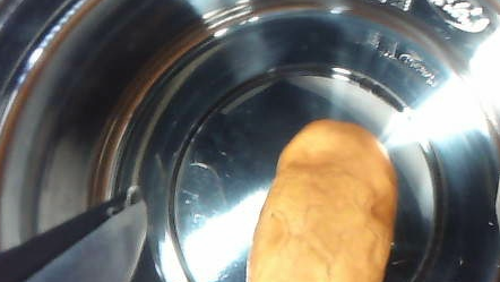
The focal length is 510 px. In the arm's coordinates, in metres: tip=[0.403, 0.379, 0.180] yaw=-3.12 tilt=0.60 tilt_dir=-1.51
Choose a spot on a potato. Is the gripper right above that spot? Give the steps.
Potato: at (322, 235)
Going straight down, the gripper lands at: (327, 207)
Error right in the picture ≈ -0.001 m
Error up in the picture ≈ -0.009 m
Picture right, in the arm's axes = (cos(yaw), sin(yaw)) = (cos(-3.12), sin(-3.12)) = (-1.000, -0.022)
Picture up, in the arm's axes = (-sin(yaw), cos(yaw)) = (0.022, -1.000)
Move = error right · picture right + error up · picture up = -0.001 · (-1.000, -0.022) + (-0.009) · (0.022, -1.000) = (0.001, 0.009) m
Goal = tip + move = (0.403, 0.379) + (0.001, 0.009) = (0.404, 0.388) m
Distance to move = √(0.001² + 0.009²) = 0.009 m
Lined up (within 0.02 m)? 0.009 < 0.02, so yes
